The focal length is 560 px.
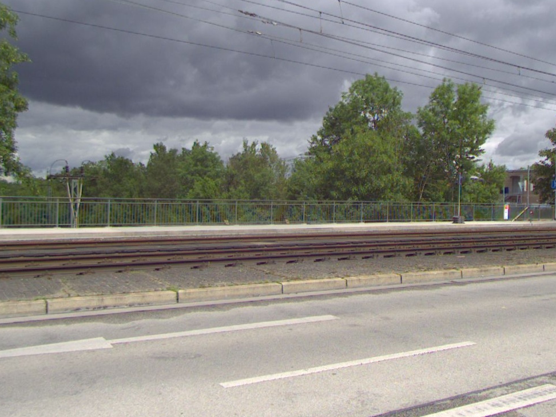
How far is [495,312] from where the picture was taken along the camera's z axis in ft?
25.0

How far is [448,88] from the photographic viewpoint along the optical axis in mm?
38992

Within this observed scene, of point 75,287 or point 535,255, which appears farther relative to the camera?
point 535,255

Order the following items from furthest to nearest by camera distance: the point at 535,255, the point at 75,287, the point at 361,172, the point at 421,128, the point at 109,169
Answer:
the point at 109,169, the point at 421,128, the point at 361,172, the point at 535,255, the point at 75,287

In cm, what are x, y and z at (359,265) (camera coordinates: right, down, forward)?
(162, 108, 1120)

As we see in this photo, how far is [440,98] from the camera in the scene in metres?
39.4

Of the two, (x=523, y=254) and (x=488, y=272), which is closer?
(x=488, y=272)

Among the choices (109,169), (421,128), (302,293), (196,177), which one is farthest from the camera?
(109,169)

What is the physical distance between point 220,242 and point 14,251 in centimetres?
486

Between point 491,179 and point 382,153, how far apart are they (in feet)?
40.8

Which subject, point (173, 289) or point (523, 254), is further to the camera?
point (523, 254)

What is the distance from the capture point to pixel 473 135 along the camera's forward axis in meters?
40.6

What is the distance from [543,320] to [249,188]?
46.0 m

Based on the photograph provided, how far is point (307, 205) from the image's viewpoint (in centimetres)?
3592

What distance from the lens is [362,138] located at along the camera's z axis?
35.6m

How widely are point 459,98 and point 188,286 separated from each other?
34776mm

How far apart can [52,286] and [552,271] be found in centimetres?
1002

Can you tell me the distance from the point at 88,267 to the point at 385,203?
26252mm

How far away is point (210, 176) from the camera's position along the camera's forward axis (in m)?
58.2

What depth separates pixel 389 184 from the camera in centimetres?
3710

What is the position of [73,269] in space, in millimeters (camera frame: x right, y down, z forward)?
(-3757, 1076, 10391)

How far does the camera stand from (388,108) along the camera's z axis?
4463 centimetres

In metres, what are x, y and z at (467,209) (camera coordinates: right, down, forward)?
(14.34, 0.10, 42.49)
